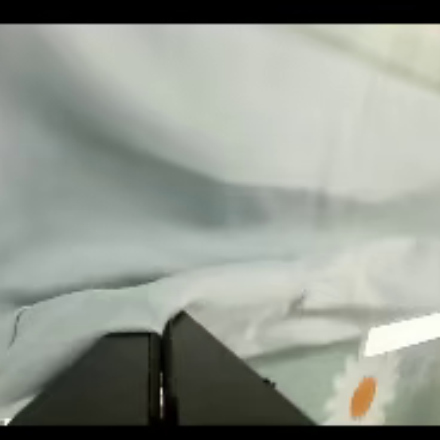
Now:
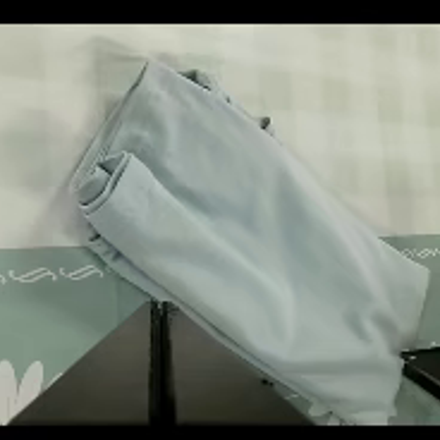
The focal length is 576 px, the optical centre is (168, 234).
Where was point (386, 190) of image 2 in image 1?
out of view
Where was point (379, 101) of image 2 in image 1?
out of view
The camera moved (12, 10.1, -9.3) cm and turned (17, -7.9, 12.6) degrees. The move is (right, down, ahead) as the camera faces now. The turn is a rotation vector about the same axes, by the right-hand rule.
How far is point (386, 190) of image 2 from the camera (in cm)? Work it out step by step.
Match in image 1: out of view, so can't triangulate
Depth by eye ≈ 57.1 cm
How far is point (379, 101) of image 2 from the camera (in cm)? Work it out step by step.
Match in image 1: out of view, so can't triangulate
Depth by eye ≈ 58.4 cm
